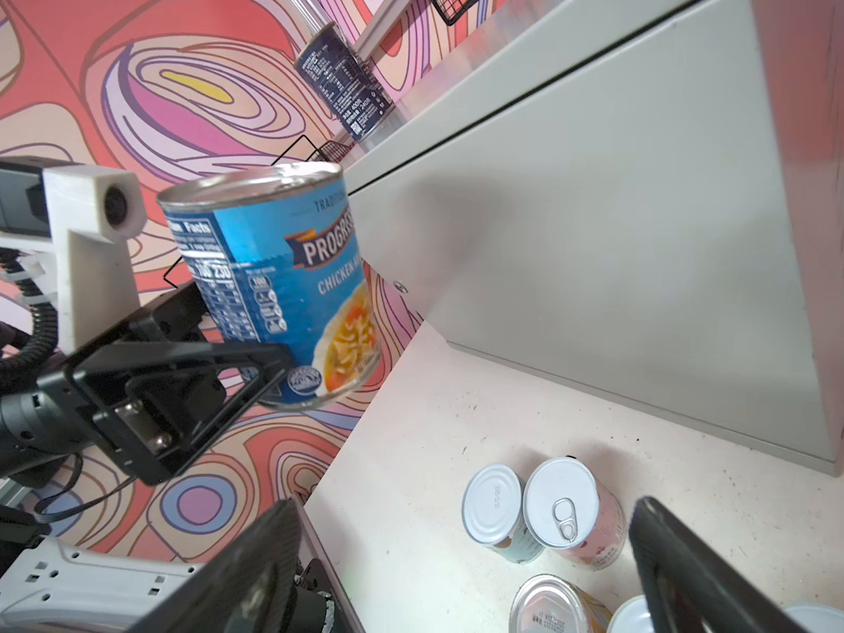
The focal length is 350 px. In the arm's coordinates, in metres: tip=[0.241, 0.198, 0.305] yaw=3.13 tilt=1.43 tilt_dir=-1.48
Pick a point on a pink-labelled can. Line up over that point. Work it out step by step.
Pink-labelled can: at (574, 515)
Going straight down, the gripper lands: below the image
Offset right in the image ≈ -0.049 m
Offset up in the image ≈ 0.102 m
Image right, in the arm's axes = (cos(yaw), sin(yaw)) = (cos(3.13), sin(3.13)) = (-1.000, 0.012)
Image up, in the arm's axes = (-sin(yaw), cos(yaw)) = (-0.012, -1.000)
Move = offset right × image right + offset up × image up = -0.049 × (-1.000, 0.012) + 0.102 × (-0.012, -1.000) = (0.048, -0.103) m
Goal = tip + move = (0.241, 0.198) + (0.048, -0.103) = (0.289, 0.095) m
Distance to move = √(0.048² + (-0.103)²) = 0.114 m
Lined up before moving (within 0.02 m)? 0.114 ≥ 0.02, so no
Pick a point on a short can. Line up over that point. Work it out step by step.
Short can: at (261, 227)
Going straight down, the gripper lands: below the image
Offset right in the image ≈ -0.051 m
Offset up in the image ≈ 0.101 m
Image right, in the arm's axes = (cos(yaw), sin(yaw)) = (cos(3.13), sin(3.13)) = (-1.000, 0.012)
Image up, in the arm's axes = (-sin(yaw), cos(yaw)) = (-0.012, -1.000)
Move = offset right × image right + offset up × image up = -0.051 × (-1.000, 0.012) + 0.101 × (-0.012, -1.000) = (0.050, -0.102) m
Goal = tip + move = (0.241, 0.198) + (0.050, -0.102) = (0.291, 0.096) m
Distance to move = √(0.050² + (-0.102)²) = 0.114 m
Lined up before moving (within 0.02 m)? 0.114 ≥ 0.02, so no
